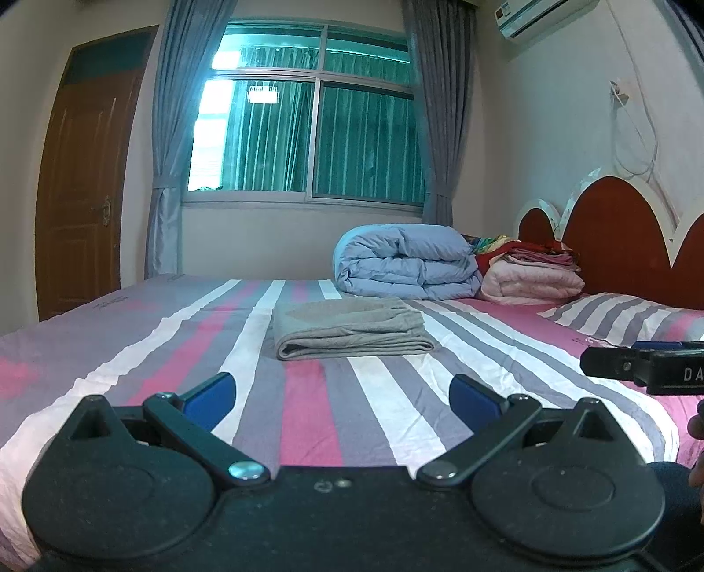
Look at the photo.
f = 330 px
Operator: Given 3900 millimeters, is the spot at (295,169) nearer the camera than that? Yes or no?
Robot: Yes
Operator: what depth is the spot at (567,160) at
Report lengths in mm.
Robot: Maybe 1255 millimeters.
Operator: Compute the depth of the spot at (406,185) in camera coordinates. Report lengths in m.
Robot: 2.038 meters, roughly.
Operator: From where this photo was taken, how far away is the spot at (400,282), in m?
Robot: 1.123 meters or so.
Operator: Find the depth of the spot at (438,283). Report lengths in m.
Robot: Estimated at 1.149 meters.
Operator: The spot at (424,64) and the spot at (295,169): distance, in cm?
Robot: Best guess: 115.4 centimeters.
